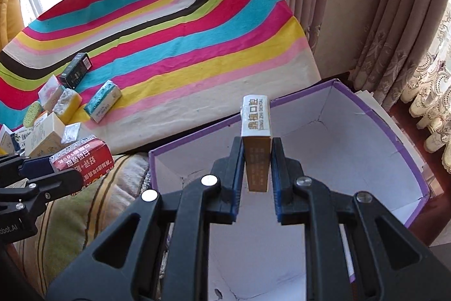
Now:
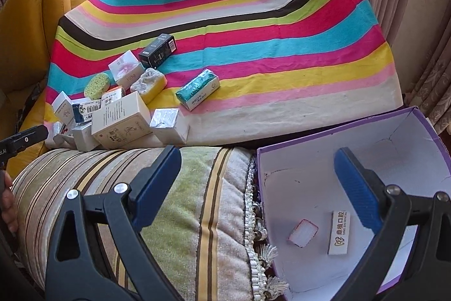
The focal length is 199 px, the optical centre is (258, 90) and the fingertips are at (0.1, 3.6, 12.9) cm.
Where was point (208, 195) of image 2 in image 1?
[96, 201]
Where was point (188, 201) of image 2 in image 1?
[79, 206]
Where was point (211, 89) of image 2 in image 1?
[113, 99]
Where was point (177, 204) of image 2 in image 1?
[70, 210]
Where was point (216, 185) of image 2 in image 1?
[106, 192]
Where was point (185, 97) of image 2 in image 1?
[90, 110]
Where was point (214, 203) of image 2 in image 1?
[100, 208]
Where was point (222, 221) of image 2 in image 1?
[106, 225]
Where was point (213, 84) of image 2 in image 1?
[114, 94]
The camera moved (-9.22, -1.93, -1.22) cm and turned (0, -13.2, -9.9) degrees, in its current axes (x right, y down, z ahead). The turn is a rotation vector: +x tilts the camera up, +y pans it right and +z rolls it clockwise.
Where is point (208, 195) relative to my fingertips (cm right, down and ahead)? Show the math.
In image 1: (96, 201)
Lens distortion: too large to triangulate
Depth by eye ≈ 16.6 cm
Right of the camera ≈ -4.8 cm
Down from the camera ≈ 10.0 cm
Offset = (right, down, depth) − fingertips = (-4.8, 10.0, 16.6) − (0.1, 3.6, 12.9) = (-4.9, 6.4, 3.7) cm
Between the fingers? no
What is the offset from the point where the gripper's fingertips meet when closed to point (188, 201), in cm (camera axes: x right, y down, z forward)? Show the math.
In image 1: (79, 206)
Lens distortion: too large to triangulate
Depth by eye ≈ 15.0 cm
Right of the camera ≈ -6.3 cm
Down from the camera ≈ 9.9 cm
Offset = (right, down, depth) − fingertips = (-6.3, 9.9, 15.0) − (0.1, 3.6, 12.9) = (-6.4, 6.3, 2.1) cm
Between the fingers? no
